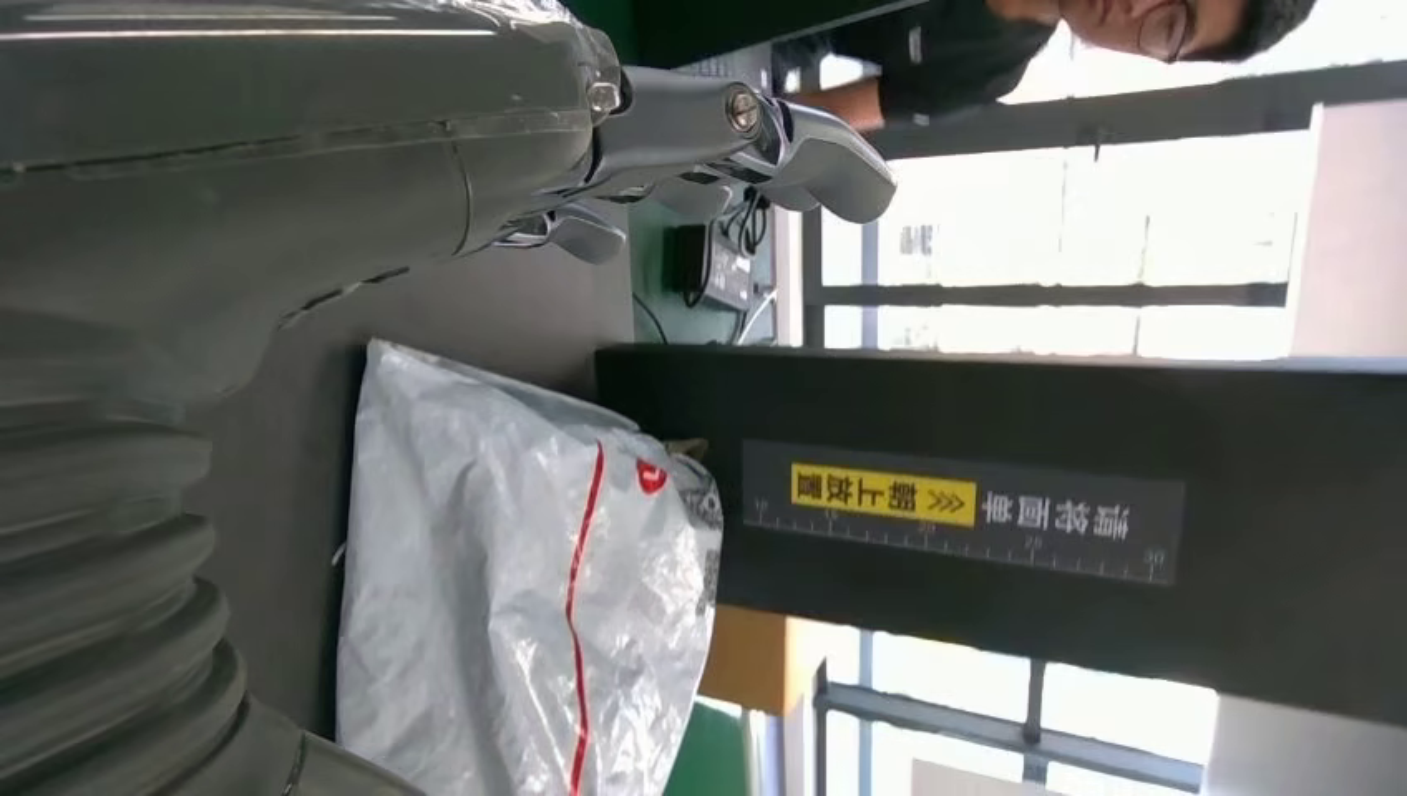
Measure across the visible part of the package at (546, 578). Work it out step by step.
Physical size ≈ 16.9 cm
Edge pixels: (345, 563), (712, 592)
Size in pixels = √((712 - 345)² + (592 - 563)²) = 368 px
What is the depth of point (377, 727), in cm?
26.9
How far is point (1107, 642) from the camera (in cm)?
32.9
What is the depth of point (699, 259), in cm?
56.6
